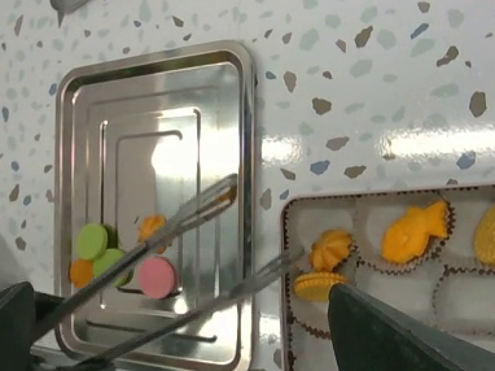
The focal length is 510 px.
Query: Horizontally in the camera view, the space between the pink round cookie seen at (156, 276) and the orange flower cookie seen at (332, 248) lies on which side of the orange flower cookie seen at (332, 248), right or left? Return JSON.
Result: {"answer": "left"}
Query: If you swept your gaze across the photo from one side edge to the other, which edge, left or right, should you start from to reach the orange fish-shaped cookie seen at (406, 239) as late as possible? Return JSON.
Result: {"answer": "left"}
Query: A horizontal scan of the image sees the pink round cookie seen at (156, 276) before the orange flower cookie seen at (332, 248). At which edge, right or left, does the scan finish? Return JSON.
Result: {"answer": "right"}
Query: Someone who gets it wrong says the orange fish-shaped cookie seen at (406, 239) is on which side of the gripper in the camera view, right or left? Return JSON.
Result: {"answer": "left"}
